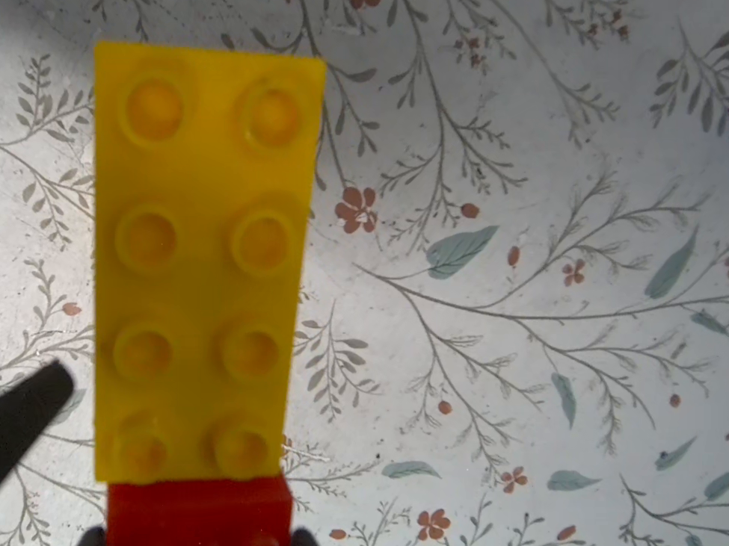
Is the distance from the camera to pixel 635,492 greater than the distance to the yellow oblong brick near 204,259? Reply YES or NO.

YES

